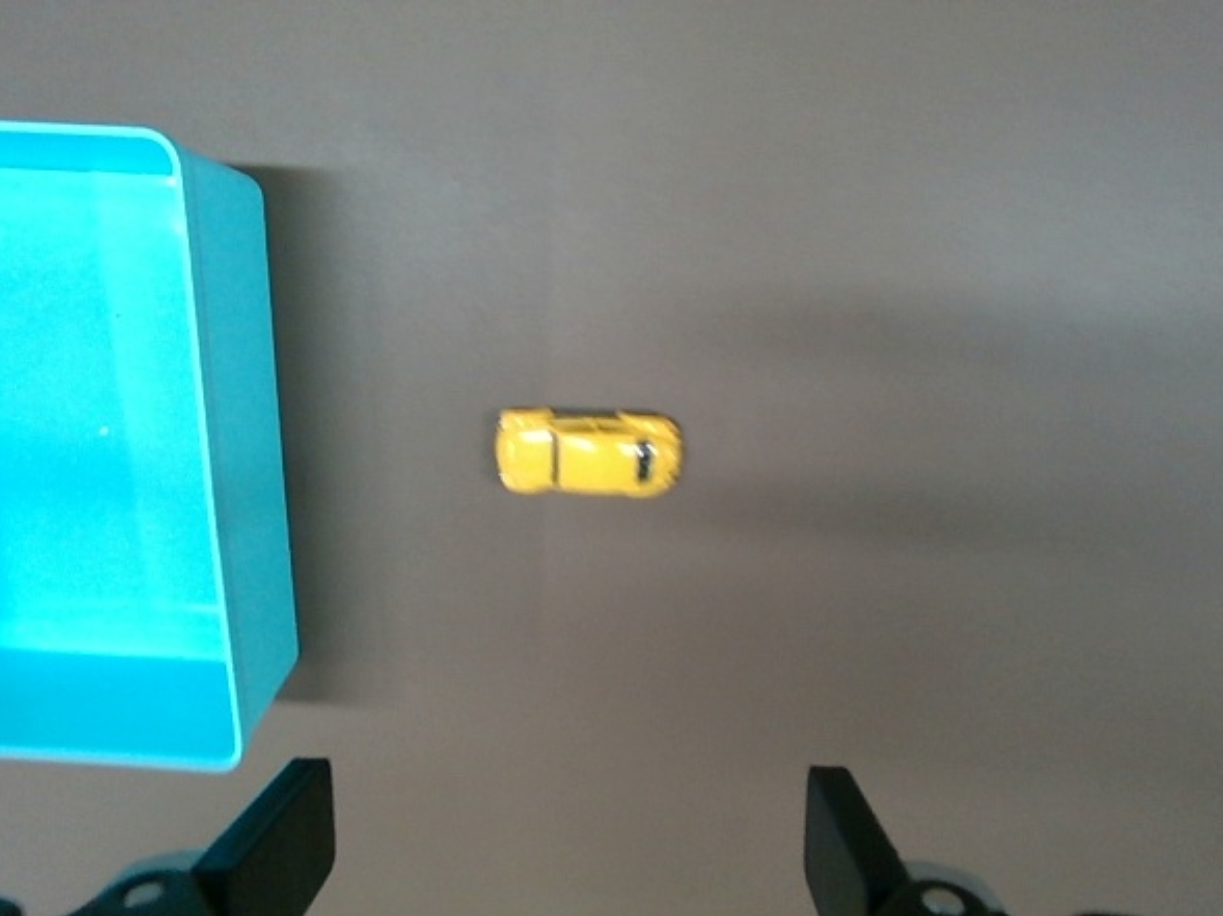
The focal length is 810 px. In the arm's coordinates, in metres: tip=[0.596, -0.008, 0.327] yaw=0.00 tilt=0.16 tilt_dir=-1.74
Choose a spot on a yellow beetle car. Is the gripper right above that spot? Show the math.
Yellow beetle car: pixel (547, 447)
Where the gripper would land: (617, 486)
Gap right in the image ≈ -0.040 m
Gap up in the image ≈ 0.022 m
Image right, in the arm's axes = (cos(yaw), sin(yaw)) = (cos(0.00), sin(0.00)) = (1.000, 0.000)
Image up, in the arm's axes = (-sin(yaw), cos(yaw)) = (0.000, 1.000)
Move = gap right · image right + gap up · image up = -0.040 · (1.000, 0.000) + 0.022 · (0.000, 1.000) = (-0.040, 0.022) m
Target = tip + move = (0.596, -0.008) + (-0.040, 0.022) = (0.556, 0.014) m
Length of the move = √((-0.040)² + 0.022²) = 0.046 m
Lined up (within 0.02 m)? 0.046 ≥ 0.02, so no
